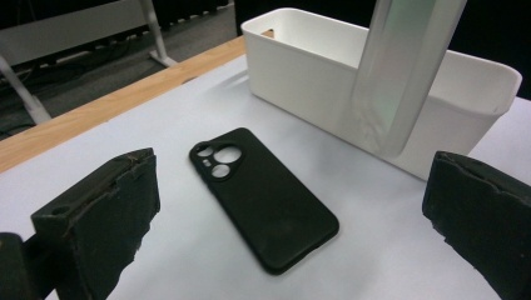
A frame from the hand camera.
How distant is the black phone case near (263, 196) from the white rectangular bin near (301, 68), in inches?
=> 5.7 inches
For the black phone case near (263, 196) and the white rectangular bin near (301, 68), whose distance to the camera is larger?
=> the white rectangular bin
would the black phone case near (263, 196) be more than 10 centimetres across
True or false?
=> false
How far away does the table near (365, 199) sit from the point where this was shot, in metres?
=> 0.262 metres
